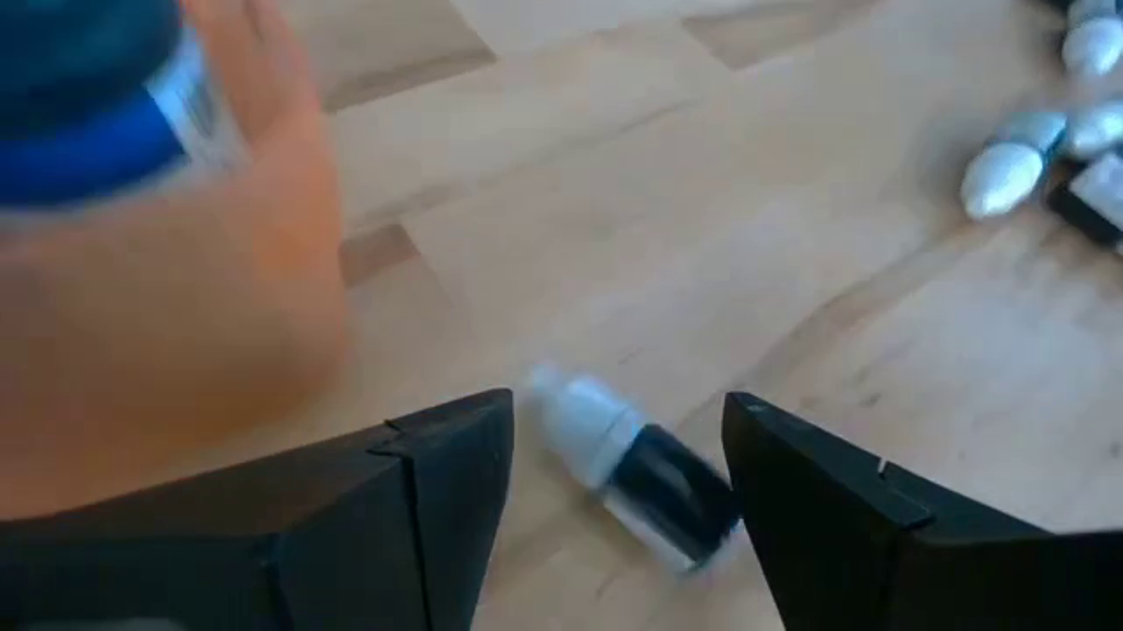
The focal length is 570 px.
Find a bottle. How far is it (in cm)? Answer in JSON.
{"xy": [664, 491], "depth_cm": 10.5}
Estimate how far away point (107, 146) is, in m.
0.063
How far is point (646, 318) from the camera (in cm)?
14.1
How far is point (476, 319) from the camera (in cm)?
13.4
